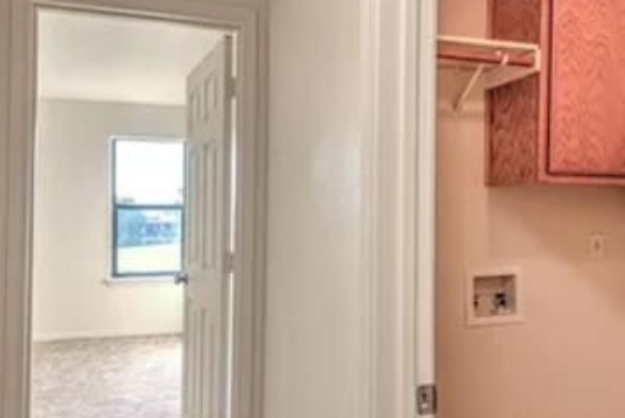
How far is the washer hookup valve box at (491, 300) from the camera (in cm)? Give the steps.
Opposite edges: (494, 268), (494, 324)
Actual span ≈ 23.0 cm
Span in the image = 324 - 268 = 56 px
Focal length ≈ 580 px
Distance = focal length · actual span / span in the image = 580 · 23.0 / 56 = 238.2 cm
